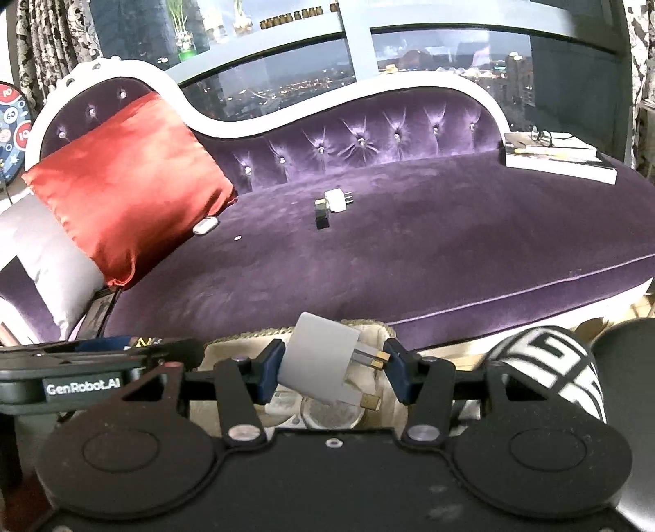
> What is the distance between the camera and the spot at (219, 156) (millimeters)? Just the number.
711
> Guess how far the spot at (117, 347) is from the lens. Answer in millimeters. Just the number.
181
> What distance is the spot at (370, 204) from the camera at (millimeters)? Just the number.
521
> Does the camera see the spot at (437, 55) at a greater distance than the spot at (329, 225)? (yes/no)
Yes
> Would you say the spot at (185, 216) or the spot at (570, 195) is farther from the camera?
spot at (185, 216)
